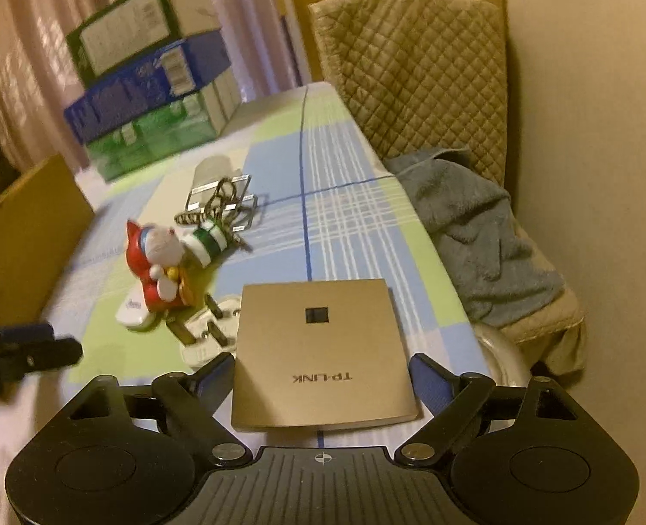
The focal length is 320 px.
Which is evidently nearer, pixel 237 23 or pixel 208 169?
pixel 208 169

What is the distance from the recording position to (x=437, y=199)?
56.2 cm

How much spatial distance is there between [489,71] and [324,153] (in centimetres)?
50.6

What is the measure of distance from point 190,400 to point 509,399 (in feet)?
0.29

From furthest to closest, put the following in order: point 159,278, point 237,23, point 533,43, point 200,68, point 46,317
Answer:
point 237,23
point 533,43
point 200,68
point 46,317
point 159,278

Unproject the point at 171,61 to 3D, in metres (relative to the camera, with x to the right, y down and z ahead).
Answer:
(-0.231, -0.315, 0.389)

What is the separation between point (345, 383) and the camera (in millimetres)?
130

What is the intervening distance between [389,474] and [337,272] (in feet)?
0.59

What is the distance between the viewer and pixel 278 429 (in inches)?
4.65

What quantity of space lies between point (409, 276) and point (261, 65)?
1.50m

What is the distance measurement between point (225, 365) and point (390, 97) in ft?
2.09

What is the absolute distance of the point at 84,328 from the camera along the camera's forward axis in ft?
0.81

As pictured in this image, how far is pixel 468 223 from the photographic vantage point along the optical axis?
58.0 cm

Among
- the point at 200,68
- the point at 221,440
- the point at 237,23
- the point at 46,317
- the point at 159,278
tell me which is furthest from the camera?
the point at 237,23

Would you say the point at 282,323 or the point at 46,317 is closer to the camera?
the point at 282,323

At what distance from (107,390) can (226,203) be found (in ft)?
0.81

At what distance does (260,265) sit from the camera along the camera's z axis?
0.25 meters

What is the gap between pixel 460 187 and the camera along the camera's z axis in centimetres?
56.8

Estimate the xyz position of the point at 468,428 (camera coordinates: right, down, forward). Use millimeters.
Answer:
(36, 40, 65)

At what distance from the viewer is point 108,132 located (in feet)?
1.48

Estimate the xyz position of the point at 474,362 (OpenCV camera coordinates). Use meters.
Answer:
(0.082, 0.053, 0.155)

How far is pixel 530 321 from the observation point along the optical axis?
0.49 metres
